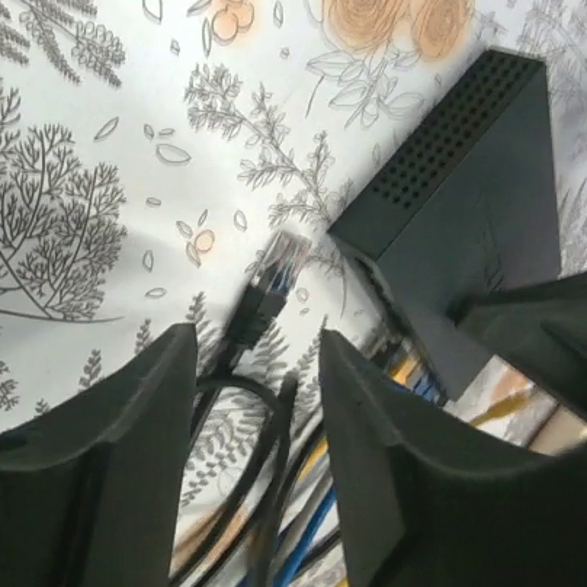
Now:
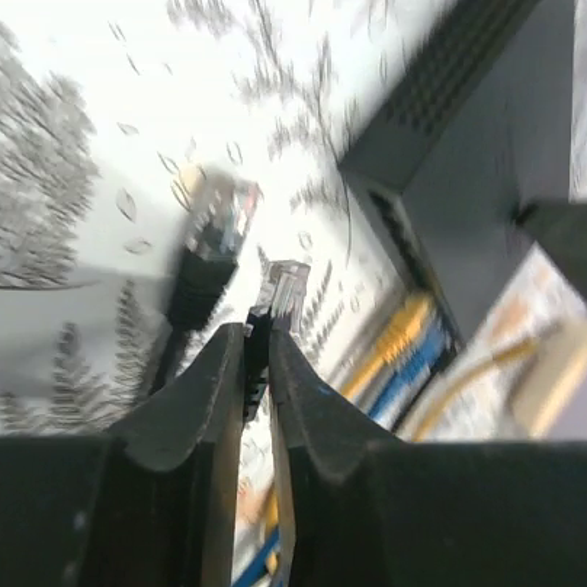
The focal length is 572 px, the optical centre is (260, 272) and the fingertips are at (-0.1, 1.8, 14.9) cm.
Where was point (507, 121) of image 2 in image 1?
[486, 201]
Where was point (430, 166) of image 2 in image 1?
[409, 238]
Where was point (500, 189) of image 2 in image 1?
[482, 258]
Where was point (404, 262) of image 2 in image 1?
[390, 319]
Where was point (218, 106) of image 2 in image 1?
[228, 185]
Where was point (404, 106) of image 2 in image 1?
[388, 185]
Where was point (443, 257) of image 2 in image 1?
[423, 319]
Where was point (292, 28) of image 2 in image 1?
[293, 124]
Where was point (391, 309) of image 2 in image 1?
[386, 360]
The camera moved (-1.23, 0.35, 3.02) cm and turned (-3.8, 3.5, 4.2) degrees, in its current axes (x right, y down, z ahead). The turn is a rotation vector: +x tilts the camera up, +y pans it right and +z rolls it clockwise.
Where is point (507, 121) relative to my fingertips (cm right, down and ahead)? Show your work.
Same point in image 1: (486, 201)
Lens distortion: small
With the camera's turn undone = (486, 201) rotated by (3.8, -3.5, -4.2) degrees = (442, 149)
Disparity in x = 442 - 507 = -65 px
Pixels from centre = 442 - 260 = 182 px
Depth = (focal length * move right - pixels from centre * move ahead) / disparity = (572 * (-1.23) - 182 * 3.02) / (-65) = (-703.56 - 549.64) / (-65) = -1253.2 / (-65) = 19.3 cm
Right of the camera = (x - centre x) * depth / focal length = (507 - 260) * 19.3 / 572 = 8.3 cm
Down from the camera = (y - centre y) * depth / focal length = (121 - 272) * 19.3 / 572 = -5.1 cm
From the fingertips = (right, down, depth) - fingertips = (8.3, -5.1, 19.3) - (-0.1, 1.8, 14.9) = (8.4, -6.9, 4.4) cm
Would closing now pinch that exact spot? no
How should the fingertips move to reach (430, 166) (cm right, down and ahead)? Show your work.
Same point in image 1: (409, 238)
Lens distortion: small
With the camera's turn undone = (409, 238) rotated by (3.8, -3.5, -4.2) degrees = (369, 191)
Disparity in x = 369 - 430 = -61 px
Pixels from centre = 369 - 260 = 109 px
Depth = (focal length * move right - pixels from centre * move ahead) / disparity = (572 * (-1.23) - 109 * 3.02) / (-61) = (-703.56 - 329.18) / (-61) = -1032.74 / (-61) = 16.9 cm
Right of the camera = (x - centre x) * depth / focal length = (430 - 260) * 16.9 / 572 = 5.0 cm
Down from the camera = (y - centre y) * depth / focal length = (166 - 272) * 16.9 / 572 = -3.1 cm
From the fingertips = (right, down, depth) - fingertips = (5.0, -3.1, 16.9) - (-0.1, 1.8, 14.9) = (5.1, -4.9, 2.0) cm
Would closing now pinch that exact spot? no
